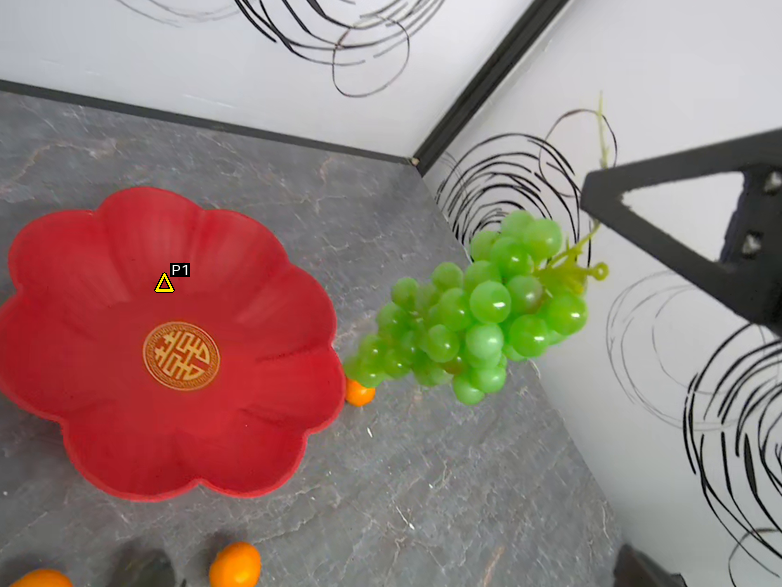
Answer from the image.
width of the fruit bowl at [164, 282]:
24.8 centimeters.
